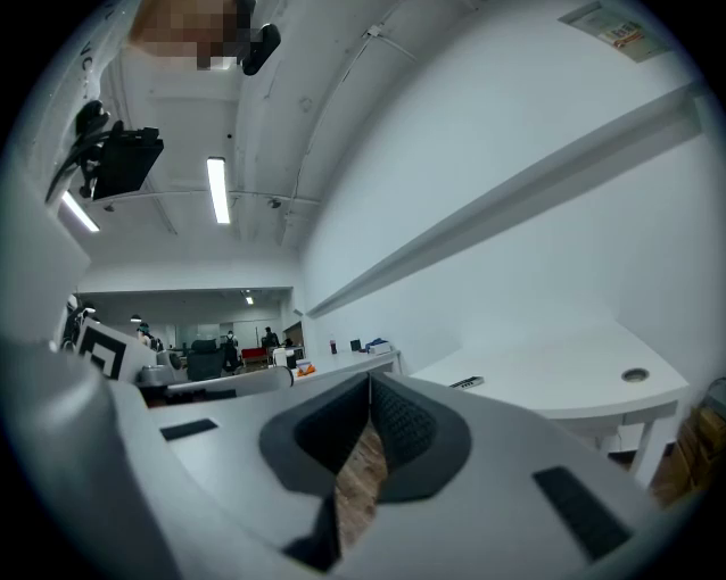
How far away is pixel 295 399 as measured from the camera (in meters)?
0.068

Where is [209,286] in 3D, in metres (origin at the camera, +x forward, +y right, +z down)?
(2.689, -2.963, -0.058)

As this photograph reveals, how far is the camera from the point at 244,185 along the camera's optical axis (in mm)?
2113

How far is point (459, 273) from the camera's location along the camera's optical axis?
958 millimetres

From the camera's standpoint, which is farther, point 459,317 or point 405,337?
point 405,337

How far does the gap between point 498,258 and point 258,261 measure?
399.4 centimetres

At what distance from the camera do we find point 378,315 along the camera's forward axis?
65.13 inches

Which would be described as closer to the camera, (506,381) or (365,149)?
(506,381)

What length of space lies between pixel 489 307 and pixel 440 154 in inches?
37.25

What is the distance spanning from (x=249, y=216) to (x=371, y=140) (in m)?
2.633

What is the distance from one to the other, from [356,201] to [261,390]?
1815 mm

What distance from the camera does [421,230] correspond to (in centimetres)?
99.6

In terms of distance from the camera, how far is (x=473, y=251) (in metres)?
0.871

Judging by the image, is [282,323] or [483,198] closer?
[483,198]

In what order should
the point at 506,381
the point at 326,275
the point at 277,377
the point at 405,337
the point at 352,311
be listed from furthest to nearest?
1. the point at 326,275
2. the point at 352,311
3. the point at 405,337
4. the point at 506,381
5. the point at 277,377

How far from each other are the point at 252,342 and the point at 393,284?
4.597 m

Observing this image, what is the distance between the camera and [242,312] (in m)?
4.338

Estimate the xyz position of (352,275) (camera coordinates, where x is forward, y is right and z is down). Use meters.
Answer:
(1.739, -0.110, -0.145)

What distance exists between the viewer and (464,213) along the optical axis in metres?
0.808

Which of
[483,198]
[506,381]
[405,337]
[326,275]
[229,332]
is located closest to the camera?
[506,381]

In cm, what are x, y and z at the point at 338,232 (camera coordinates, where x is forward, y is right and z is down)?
(201.4, -29.9, -70.0)

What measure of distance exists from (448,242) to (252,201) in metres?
3.104

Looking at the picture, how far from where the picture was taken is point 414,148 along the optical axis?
0.972 meters
